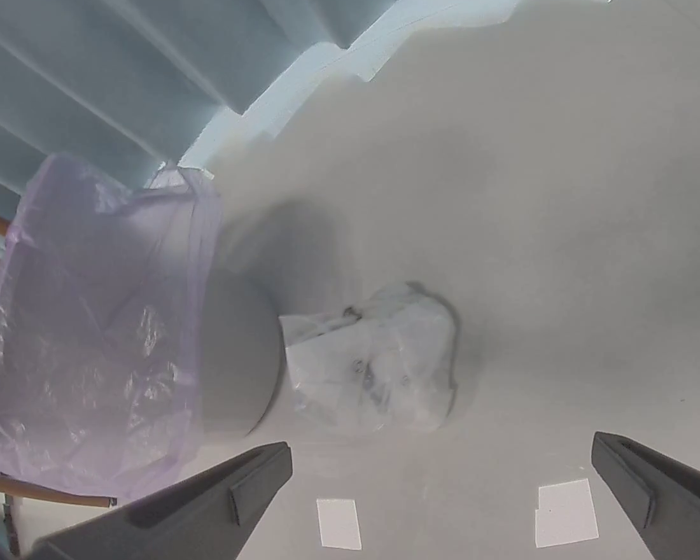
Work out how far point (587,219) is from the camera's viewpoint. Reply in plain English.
The depth is 203 millimeters.
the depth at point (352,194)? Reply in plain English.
Approximately 358 millimeters.
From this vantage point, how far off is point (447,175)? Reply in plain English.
It's about 293 millimeters away.
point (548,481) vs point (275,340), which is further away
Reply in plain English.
The farther one is point (275,340).
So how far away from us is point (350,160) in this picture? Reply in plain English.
That's 384 millimeters.
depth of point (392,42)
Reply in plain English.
About 446 millimeters from the camera.
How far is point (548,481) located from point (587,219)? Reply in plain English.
I'd say 193 millimeters.
